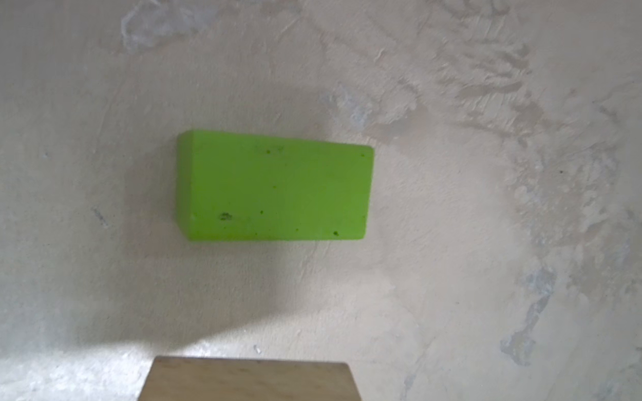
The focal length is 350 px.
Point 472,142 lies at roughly 187 mm from the camera.
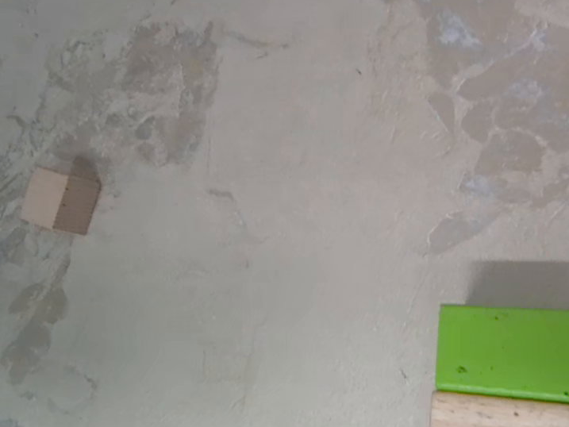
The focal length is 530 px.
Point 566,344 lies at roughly 162 mm from the camera.
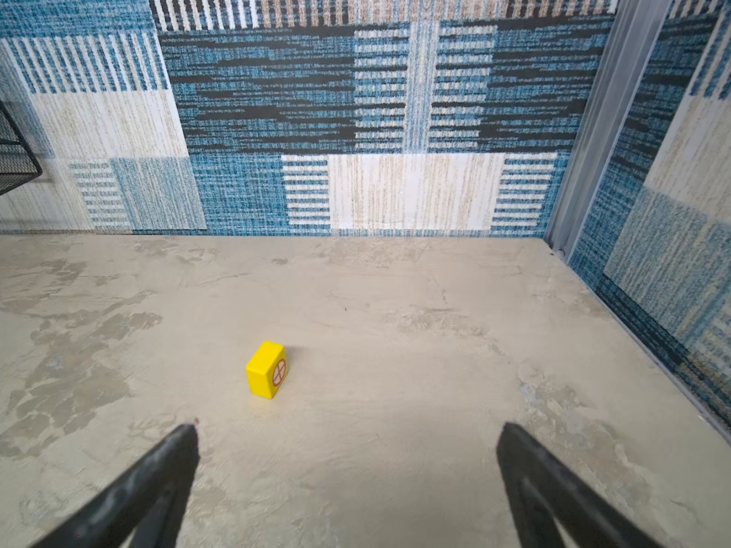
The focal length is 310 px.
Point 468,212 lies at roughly 491 mm from the camera.
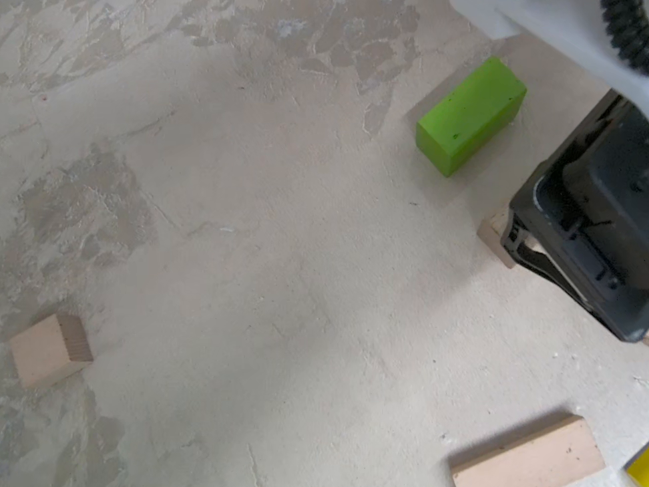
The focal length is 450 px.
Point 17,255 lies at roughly 320 mm from the camera.
